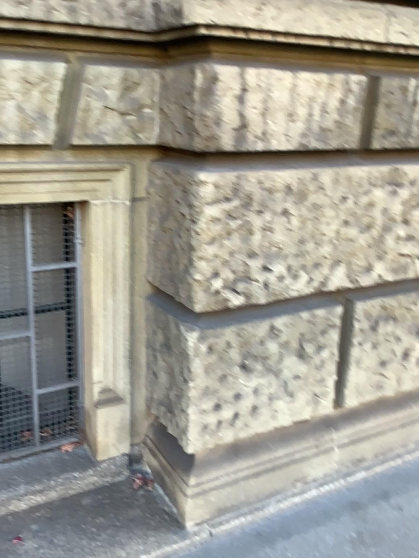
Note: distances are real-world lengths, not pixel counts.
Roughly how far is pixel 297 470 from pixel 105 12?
1.77 meters

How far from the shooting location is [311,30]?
170cm

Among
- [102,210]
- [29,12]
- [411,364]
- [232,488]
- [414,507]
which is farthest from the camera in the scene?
[411,364]

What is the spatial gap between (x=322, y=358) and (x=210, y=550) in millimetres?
778

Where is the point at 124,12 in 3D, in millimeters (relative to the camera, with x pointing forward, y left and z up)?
(1676, 255, 800)

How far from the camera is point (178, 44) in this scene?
1.85 metres

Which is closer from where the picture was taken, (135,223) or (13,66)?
(13,66)

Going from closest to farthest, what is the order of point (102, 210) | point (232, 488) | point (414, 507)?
point (102, 210) → point (232, 488) → point (414, 507)

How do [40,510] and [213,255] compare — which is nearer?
[213,255]

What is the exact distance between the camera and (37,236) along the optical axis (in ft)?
6.62

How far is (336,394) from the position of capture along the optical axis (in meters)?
2.26

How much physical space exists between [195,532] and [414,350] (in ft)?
3.77

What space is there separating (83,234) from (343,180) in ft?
3.03

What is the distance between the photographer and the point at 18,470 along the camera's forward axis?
2143 mm

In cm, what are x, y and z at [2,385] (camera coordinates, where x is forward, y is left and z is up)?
(211, 76, -39)

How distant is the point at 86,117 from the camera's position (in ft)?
5.83

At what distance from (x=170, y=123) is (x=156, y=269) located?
0.54 meters

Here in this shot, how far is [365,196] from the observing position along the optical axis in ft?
6.65

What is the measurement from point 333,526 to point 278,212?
47.0 inches

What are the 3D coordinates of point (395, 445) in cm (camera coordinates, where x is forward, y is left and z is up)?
(251, -80, -72)

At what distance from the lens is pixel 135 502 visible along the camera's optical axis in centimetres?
215

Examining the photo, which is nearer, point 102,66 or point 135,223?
point 102,66

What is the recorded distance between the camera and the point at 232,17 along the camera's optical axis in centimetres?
159
